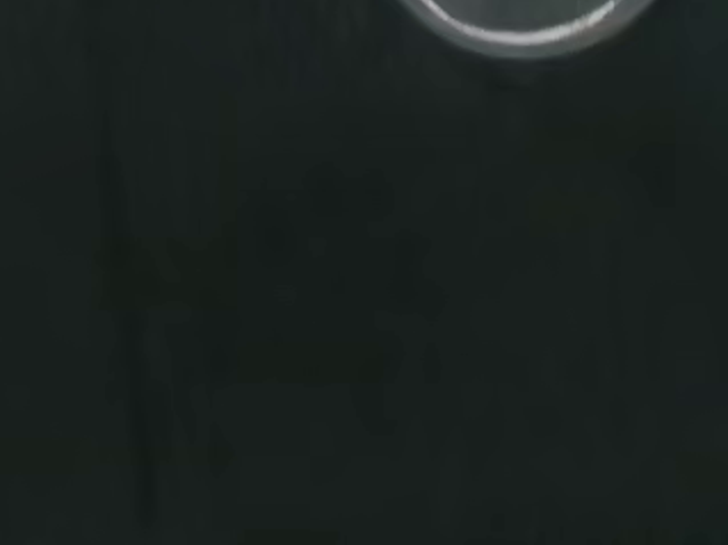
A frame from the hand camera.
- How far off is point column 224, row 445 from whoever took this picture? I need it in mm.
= 204
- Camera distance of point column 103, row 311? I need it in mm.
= 213
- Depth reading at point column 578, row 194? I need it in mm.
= 214
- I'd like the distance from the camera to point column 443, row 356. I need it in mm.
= 206
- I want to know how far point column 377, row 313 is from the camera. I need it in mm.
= 209
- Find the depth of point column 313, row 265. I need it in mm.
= 213
